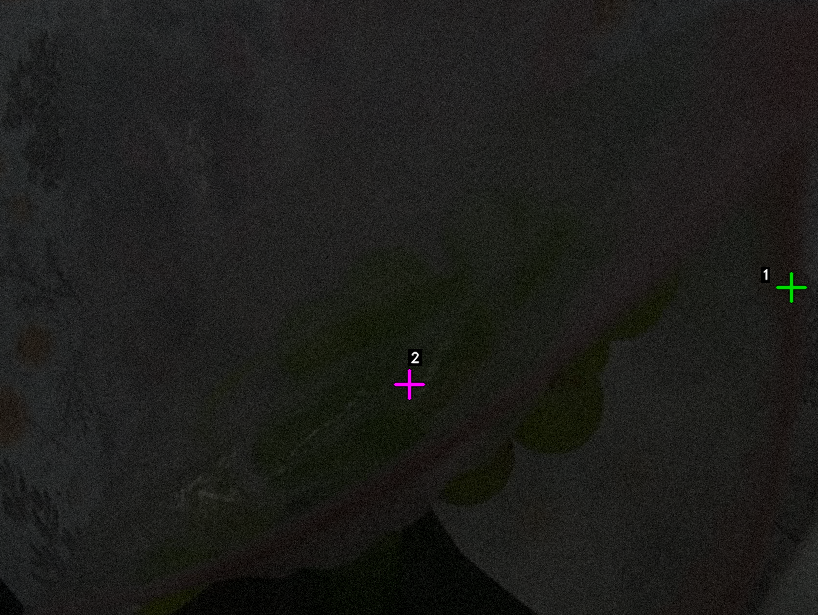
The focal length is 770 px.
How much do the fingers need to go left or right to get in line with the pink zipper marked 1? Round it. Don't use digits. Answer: Thirteen centimetres to the right
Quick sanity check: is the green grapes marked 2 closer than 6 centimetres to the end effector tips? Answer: Yes
